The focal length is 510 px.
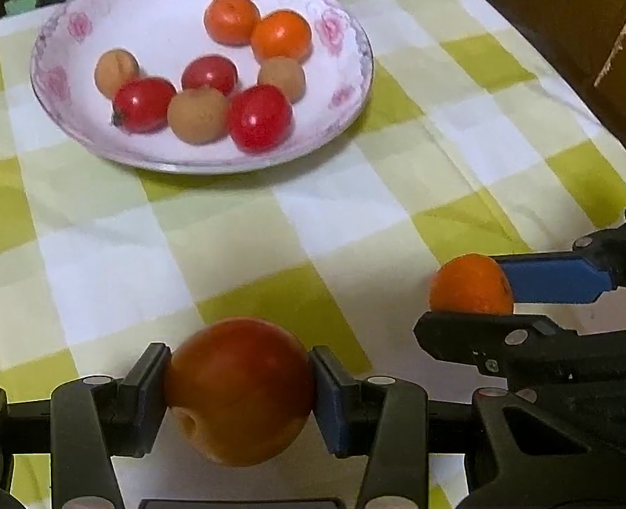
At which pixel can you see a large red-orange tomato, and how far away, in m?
[238,380], 0.124 m

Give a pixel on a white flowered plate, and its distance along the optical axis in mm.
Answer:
(341, 98), 260 mm

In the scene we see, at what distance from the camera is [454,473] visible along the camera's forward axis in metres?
0.20

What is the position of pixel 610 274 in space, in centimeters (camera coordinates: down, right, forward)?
(0.7, 10.1, 15.4)

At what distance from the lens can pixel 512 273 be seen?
186 mm

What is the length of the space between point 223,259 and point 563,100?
27.3 centimetres

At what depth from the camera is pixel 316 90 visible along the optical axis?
277 millimetres

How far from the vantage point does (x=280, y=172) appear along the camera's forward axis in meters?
0.26

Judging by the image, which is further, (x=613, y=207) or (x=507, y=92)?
(x=507, y=92)

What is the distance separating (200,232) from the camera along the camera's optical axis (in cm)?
23.3

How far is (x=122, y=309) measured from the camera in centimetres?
20.6

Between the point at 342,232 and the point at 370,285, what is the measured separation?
0.097 ft

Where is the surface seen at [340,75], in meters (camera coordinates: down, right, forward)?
(-0.100, 0.017, 0.277)

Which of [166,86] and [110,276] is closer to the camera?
[110,276]

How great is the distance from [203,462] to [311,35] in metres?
0.23

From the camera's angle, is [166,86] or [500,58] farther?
[500,58]

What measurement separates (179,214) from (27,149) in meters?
0.09

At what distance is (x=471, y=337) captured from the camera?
16.0 cm

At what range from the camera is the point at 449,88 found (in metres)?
0.32
